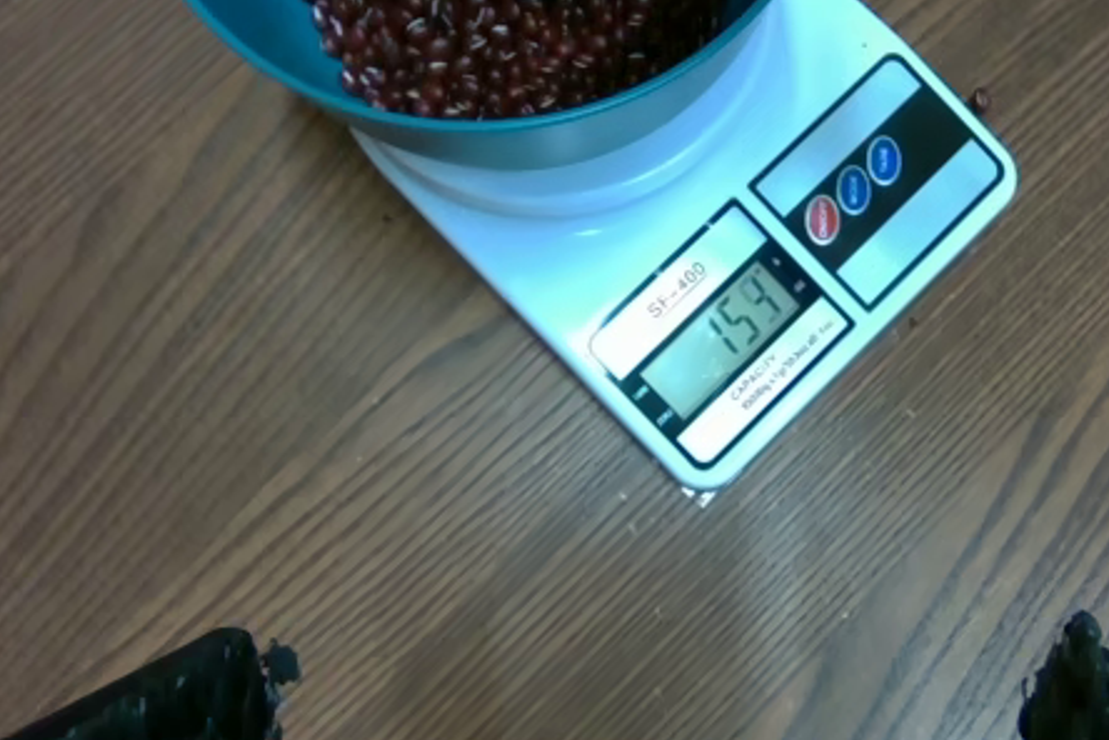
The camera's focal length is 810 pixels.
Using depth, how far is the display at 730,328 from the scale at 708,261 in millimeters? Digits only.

22

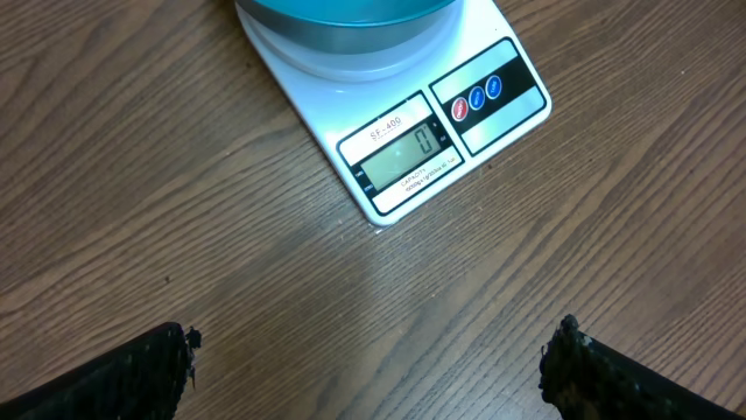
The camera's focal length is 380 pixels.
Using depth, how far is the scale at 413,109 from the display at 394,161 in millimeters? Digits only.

36

